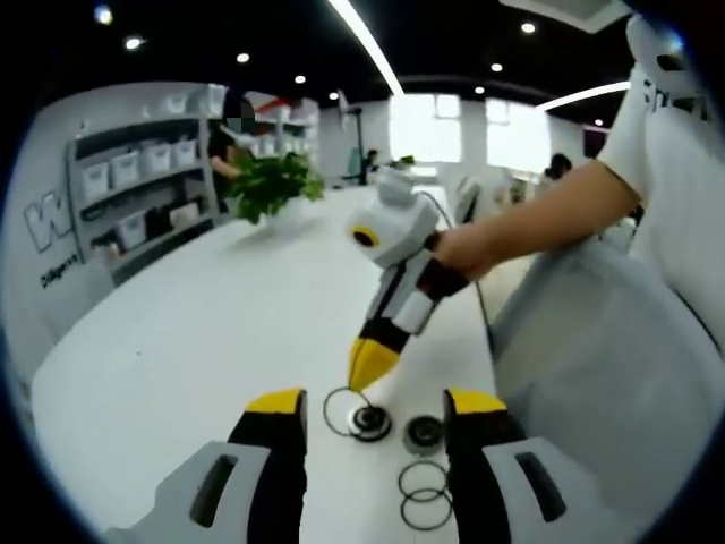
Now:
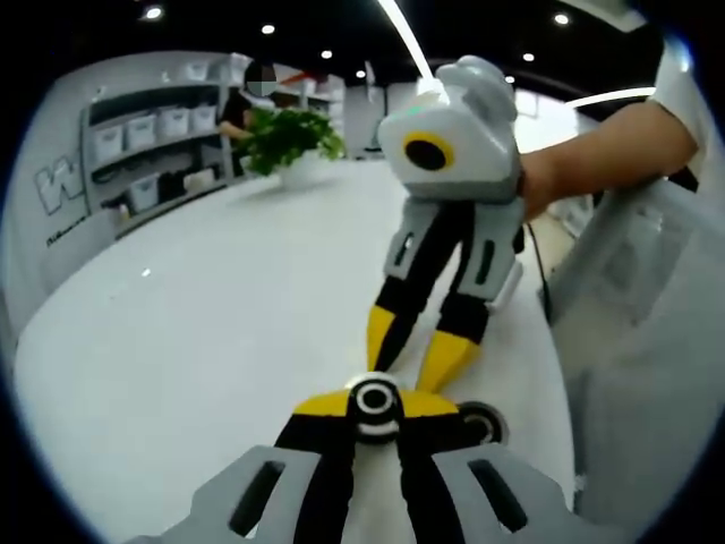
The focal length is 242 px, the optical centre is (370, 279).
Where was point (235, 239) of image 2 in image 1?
[241, 296]
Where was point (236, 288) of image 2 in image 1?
[256, 345]
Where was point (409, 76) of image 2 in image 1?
[381, 94]
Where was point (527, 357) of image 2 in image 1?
[469, 383]
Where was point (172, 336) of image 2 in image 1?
[215, 388]
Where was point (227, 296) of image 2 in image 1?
[251, 353]
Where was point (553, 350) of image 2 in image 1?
[492, 376]
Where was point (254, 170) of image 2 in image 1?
[243, 218]
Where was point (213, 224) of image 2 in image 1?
[215, 277]
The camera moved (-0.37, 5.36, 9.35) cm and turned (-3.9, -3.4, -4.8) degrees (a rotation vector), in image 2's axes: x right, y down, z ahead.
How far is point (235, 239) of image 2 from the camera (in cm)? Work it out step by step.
Same point in image 1: (241, 296)
Lens distortion: too large to triangulate
Depth ≈ 38.0 cm
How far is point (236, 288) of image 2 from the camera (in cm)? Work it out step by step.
Same point in image 1: (256, 345)
Lens distortion: too large to triangulate
Depth ≈ 25.0 cm
